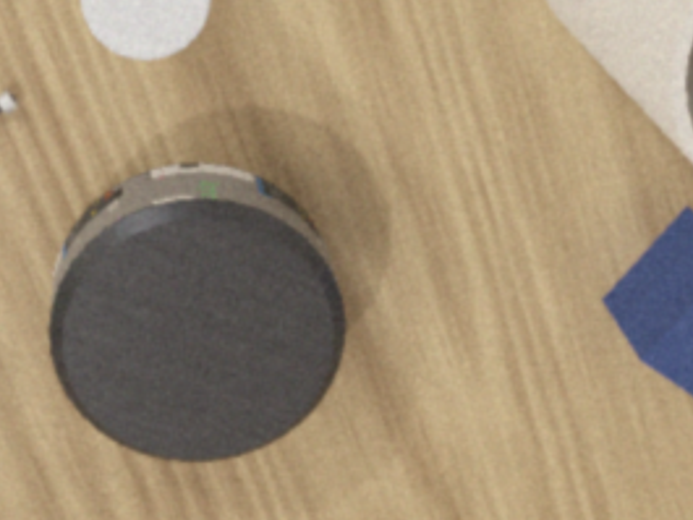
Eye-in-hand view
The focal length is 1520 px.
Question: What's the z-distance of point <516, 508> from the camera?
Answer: 50.9 cm

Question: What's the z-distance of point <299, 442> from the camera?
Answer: 48.8 cm

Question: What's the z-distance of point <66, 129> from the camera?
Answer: 43.2 cm

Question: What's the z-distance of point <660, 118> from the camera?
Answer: 34.7 cm

